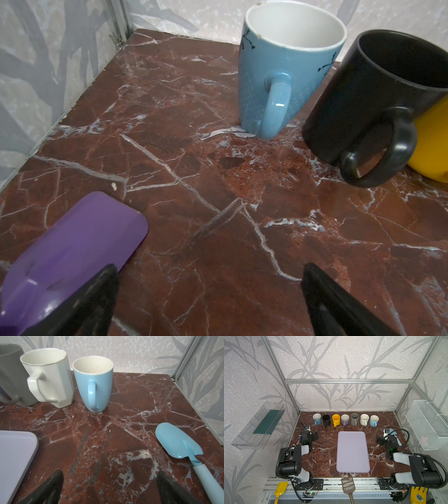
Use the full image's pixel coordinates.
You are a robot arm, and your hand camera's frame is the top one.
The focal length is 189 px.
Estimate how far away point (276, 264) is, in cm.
15.7
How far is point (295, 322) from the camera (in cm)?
13.8
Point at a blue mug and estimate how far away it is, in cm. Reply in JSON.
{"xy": [288, 66], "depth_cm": 14.0}
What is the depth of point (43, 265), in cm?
12.6
